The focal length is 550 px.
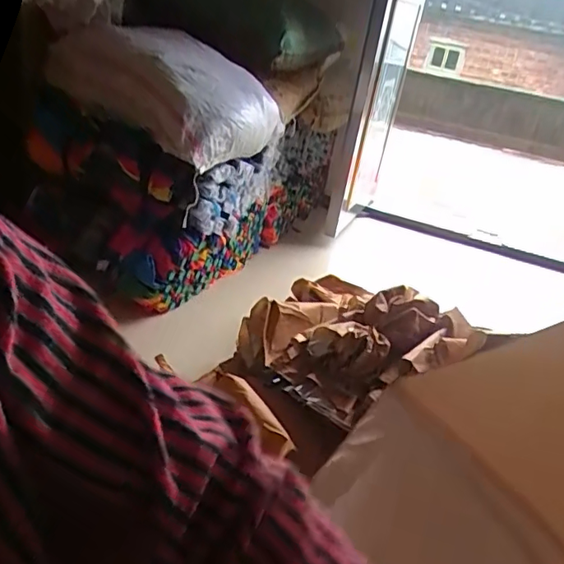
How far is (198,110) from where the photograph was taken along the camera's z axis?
1249 millimetres

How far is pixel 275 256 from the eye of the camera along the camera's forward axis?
1900 millimetres

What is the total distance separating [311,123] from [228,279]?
0.577 metres

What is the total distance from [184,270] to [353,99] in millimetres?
749

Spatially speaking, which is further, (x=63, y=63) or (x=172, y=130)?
(x=63, y=63)

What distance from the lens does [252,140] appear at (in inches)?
53.65

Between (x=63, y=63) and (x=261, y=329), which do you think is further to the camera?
(x=63, y=63)

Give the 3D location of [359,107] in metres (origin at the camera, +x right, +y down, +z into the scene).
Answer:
(0.235, -0.528, 1.650)

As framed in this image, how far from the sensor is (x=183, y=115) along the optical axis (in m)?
1.234

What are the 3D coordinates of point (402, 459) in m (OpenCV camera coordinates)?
(0.104, 0.152, 0.469)

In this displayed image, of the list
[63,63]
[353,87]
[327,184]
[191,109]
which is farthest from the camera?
[327,184]

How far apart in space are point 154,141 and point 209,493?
117.5 cm

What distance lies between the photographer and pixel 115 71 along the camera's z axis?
138.1 centimetres

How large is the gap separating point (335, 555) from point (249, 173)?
127.2 cm

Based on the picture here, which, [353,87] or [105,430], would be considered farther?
[353,87]

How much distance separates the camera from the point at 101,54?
4.616 feet

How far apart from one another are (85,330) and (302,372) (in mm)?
838

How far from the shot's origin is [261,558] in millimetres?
294

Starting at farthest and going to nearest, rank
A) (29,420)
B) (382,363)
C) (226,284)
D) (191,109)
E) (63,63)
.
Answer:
(226,284) > (63,63) > (191,109) > (382,363) > (29,420)

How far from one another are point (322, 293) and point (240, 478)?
112.7cm

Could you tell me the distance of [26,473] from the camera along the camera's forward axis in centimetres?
24.3

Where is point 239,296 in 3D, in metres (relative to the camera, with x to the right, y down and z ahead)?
(-0.140, 0.048, 1.805)

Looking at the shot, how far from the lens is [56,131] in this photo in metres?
1.339
